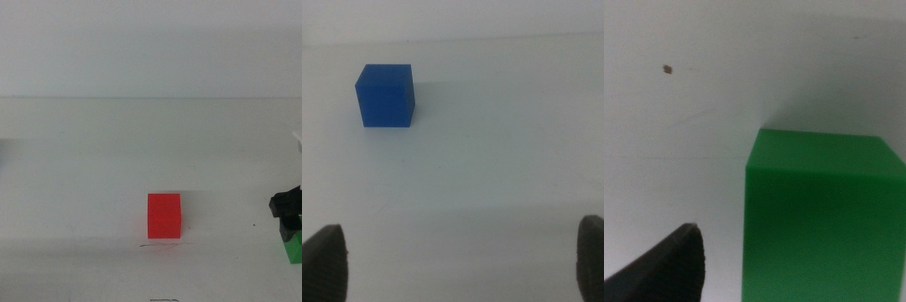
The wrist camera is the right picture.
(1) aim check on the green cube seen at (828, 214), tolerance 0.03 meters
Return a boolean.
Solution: true
